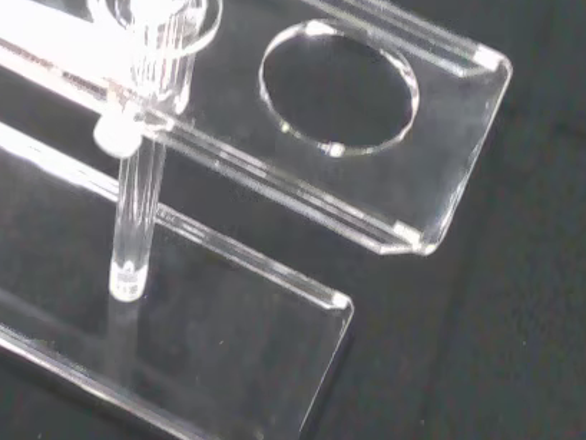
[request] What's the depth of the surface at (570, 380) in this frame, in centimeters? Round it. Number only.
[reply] 44
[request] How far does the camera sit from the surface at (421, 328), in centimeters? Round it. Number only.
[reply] 43
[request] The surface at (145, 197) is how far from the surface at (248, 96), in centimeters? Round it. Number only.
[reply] 10
